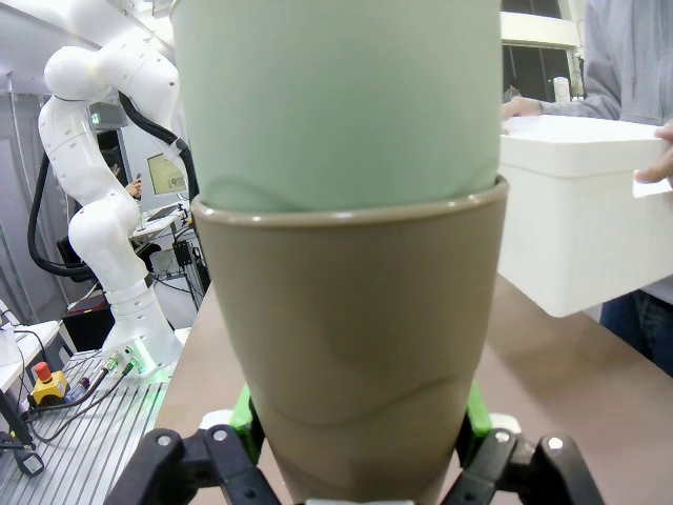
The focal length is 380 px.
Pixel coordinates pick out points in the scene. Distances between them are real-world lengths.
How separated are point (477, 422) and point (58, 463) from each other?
77.6 centimetres

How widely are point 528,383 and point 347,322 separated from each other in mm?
390

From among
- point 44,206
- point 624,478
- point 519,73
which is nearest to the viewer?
point 624,478

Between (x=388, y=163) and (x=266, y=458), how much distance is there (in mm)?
368

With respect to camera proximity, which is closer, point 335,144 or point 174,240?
point 335,144

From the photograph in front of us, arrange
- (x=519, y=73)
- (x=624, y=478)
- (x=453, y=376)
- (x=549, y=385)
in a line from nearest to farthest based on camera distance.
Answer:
(x=453, y=376) < (x=624, y=478) < (x=549, y=385) < (x=519, y=73)

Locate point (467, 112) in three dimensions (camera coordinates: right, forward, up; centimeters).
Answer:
(2.6, 6.7, 3.0)

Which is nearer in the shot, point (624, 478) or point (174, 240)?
point (624, 478)

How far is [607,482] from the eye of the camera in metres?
0.22

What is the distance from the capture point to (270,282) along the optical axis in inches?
2.94

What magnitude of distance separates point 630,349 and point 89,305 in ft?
8.43

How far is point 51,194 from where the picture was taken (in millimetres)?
3556

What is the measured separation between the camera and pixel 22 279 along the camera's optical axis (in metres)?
3.02

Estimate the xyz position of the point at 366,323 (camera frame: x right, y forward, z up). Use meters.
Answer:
(0.006, 0.072, -0.012)

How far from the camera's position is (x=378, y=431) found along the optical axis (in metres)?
0.09

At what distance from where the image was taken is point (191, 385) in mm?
488

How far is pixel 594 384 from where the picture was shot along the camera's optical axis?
0.34 metres

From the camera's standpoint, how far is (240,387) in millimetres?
472

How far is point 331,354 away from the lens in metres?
0.07

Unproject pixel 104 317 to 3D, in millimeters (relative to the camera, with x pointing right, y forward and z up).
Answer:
(-1382, 1934, -323)

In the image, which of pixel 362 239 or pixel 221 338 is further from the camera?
pixel 221 338

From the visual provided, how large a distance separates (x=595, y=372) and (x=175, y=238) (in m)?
2.39
